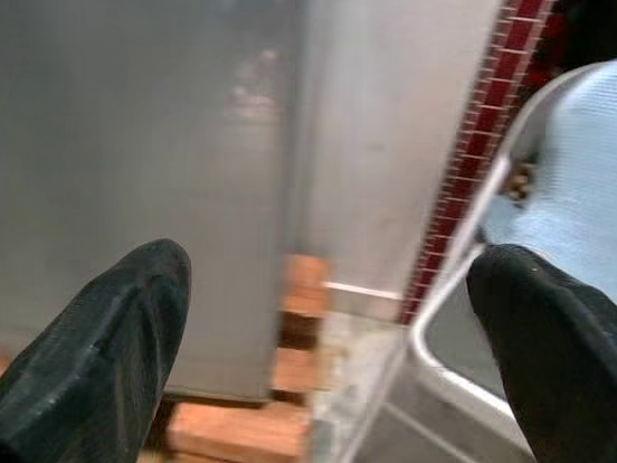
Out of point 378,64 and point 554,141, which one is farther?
point 378,64

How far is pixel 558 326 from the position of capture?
0.072m

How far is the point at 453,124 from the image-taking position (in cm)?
91.3

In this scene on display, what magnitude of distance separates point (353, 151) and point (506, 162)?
326mm

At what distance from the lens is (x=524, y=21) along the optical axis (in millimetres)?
791

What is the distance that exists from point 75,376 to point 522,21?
918 millimetres

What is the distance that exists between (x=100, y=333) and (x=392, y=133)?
91.8 cm

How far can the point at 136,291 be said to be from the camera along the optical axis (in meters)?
0.071

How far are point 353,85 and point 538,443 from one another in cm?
87.5

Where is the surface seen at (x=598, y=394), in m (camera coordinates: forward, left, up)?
(0.065, -0.041, -0.023)

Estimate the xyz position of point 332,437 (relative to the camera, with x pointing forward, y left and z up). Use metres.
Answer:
(0.923, -0.048, -0.420)

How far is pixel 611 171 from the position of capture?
595 millimetres

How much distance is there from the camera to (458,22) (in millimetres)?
830

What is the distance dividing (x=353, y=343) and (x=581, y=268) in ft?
2.032

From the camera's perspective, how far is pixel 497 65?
2.719 feet

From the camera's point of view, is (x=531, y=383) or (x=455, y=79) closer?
(x=531, y=383)

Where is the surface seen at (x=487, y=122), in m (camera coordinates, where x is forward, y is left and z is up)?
(0.870, -0.339, 0.207)

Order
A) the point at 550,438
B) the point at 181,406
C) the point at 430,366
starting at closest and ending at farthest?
the point at 550,438, the point at 430,366, the point at 181,406

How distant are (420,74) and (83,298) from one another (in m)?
0.895

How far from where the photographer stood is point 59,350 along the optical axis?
0.059 metres

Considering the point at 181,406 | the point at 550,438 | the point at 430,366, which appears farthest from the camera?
the point at 181,406

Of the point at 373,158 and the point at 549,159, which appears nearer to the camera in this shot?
the point at 549,159

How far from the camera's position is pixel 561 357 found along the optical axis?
2.81 inches
